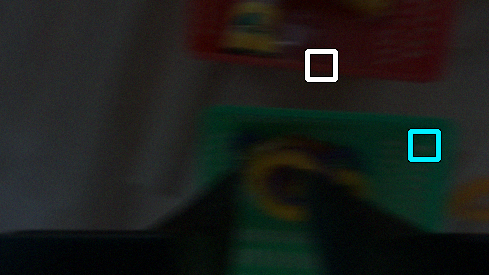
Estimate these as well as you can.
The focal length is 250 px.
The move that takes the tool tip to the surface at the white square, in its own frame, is 1 inch to the right, 2 inches up and 2 inches forward.
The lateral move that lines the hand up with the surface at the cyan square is 4 inches to the right.
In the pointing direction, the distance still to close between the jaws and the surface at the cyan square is 2 inches.
